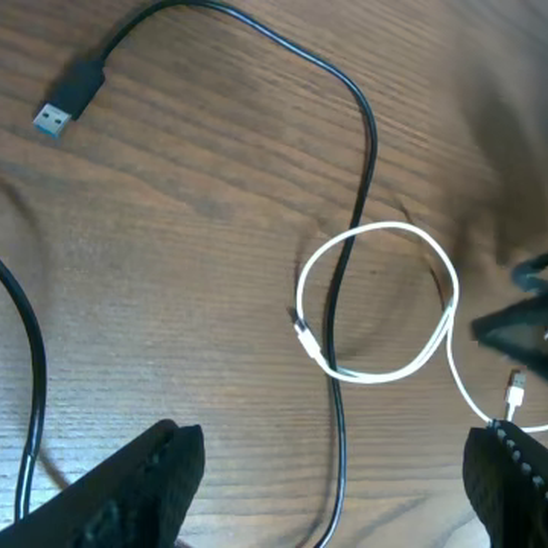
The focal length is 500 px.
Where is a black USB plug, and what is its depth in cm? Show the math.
Pixel: (76, 89)
Edges: (45, 133), (94, 60)
Apparent size = sqrt((94 - 45)^2 + (133 - 60)^2) = 88 px
Physical size ≈ 4.4 cm
Distance = focal length * physical size / apparent size = 500 * 4.4 / 88 = 25.0 cm
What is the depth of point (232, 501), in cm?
29.3
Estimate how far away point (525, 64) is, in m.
0.430
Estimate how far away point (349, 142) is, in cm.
33.2
